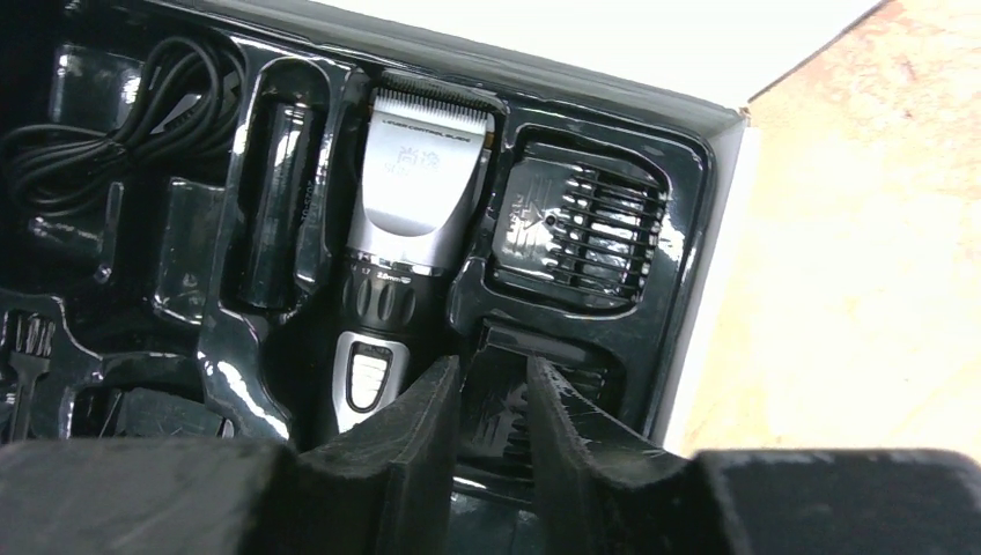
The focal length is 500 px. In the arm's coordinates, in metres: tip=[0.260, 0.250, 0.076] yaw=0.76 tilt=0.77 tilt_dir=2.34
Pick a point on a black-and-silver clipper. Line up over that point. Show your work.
Black-and-silver clipper: pixel (427, 133)
Spot straight below the gripper: (494, 363)
Offset right in the picture ≈ -0.022 m
Offset up in the picture ≈ 0.075 m
Picture right, in the arm's axes = (cos(yaw), sin(yaw)) = (cos(0.76), sin(0.76)) = (0.725, 0.689)
Picture up, in the arm's axes = (-sin(yaw), cos(yaw)) = (-0.689, 0.725)
Move = offset right * picture right + offset up * picture up = -0.022 * (0.725, 0.689) + 0.075 * (-0.689, 0.725) = (-0.068, 0.039) m
New position = tip + move = (0.260, 0.250) + (-0.068, 0.039) = (0.192, 0.289) m
Length of the move = sqrt((-0.068)^2 + 0.039^2) = 0.078 m
Lined up before the move (within 0.02 m)? 0.078 >= 0.02, so no
